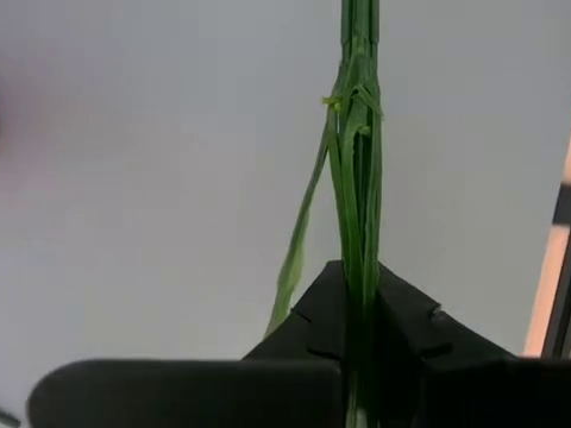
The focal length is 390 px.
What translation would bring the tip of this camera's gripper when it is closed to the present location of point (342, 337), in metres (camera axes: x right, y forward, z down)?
(-0.009, -0.044, 0.001)

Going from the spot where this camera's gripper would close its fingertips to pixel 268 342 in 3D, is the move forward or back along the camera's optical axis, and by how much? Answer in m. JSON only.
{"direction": "back", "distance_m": 0.044}

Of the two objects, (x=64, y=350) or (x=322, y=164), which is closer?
(x=322, y=164)

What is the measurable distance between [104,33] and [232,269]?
0.14 metres

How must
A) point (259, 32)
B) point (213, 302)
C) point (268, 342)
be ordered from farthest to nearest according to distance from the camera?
point (213, 302) > point (259, 32) > point (268, 342)

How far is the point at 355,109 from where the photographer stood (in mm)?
85

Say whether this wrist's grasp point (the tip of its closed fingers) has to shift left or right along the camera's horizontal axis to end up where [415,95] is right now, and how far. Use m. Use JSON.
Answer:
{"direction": "right", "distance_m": 0.055}

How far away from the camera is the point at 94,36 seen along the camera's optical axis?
0.689 feet

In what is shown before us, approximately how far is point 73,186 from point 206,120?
85mm

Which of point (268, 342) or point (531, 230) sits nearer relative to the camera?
point (268, 342)

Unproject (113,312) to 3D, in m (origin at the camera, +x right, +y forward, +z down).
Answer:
(-0.105, 0.245, 0.061)

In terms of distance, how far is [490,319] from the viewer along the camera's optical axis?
24.2cm

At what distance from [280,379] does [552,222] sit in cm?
25.2

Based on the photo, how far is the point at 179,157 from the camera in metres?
0.22

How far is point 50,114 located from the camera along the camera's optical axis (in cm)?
22.0

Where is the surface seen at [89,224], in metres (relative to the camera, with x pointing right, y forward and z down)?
(-0.113, 0.233, 0.006)

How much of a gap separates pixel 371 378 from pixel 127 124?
19.2 cm

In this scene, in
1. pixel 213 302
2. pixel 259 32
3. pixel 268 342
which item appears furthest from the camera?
pixel 213 302

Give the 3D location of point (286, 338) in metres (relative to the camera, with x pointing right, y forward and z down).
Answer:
(0.000, 0.065, 0.021)

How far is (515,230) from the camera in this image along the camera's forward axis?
0.749 feet

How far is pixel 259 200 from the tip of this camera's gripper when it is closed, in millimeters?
127

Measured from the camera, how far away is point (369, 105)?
0.09m

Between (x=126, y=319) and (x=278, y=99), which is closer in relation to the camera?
(x=278, y=99)

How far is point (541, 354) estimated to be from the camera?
0.25 metres

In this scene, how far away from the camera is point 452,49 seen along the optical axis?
0.676 feet

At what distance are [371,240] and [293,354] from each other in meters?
0.04

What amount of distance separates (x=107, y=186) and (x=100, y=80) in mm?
58
